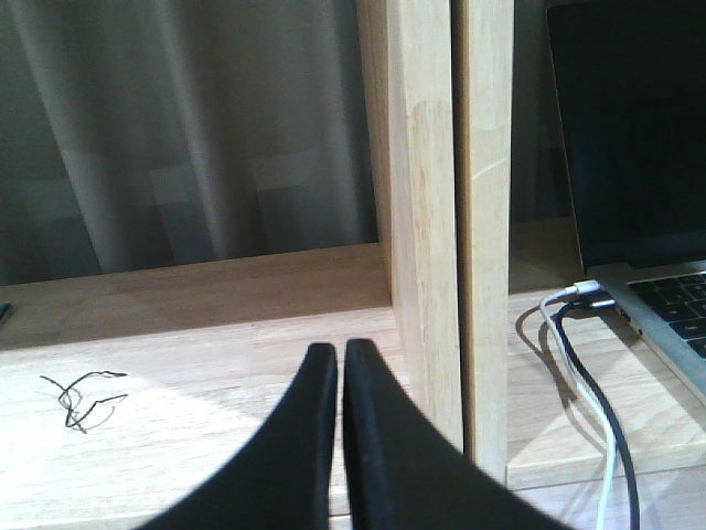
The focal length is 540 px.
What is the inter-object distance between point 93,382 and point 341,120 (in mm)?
355

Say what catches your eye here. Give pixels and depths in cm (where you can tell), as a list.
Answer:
- wire scrap [66, 390]
- upright post [425, 221]: 23.0 cm
- laptop [640, 145]: 44.9 cm
- grey curtain [189, 133]: 58.8 cm

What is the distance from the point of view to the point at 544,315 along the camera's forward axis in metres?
0.41

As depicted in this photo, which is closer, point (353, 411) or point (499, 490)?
point (499, 490)

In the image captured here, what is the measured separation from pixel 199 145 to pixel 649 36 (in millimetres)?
435

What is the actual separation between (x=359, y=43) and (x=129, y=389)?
38.8 cm

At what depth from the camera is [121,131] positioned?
587mm

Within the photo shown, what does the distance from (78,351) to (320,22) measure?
38.2 cm

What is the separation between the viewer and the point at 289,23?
0.56 metres

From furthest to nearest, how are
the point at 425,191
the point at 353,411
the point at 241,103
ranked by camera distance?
the point at 241,103, the point at 425,191, the point at 353,411

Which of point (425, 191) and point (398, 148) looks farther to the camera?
point (398, 148)

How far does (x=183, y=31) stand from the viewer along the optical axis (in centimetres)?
54.5

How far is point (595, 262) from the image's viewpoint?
1.477 feet

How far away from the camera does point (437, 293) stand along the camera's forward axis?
0.799 feet

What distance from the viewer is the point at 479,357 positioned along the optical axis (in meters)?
0.26

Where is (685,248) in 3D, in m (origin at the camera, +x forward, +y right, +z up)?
(0.451, 0.282, -0.005)

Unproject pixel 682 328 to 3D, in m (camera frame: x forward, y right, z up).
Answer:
(0.364, 0.225, -0.056)

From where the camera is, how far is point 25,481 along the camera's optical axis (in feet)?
1.06
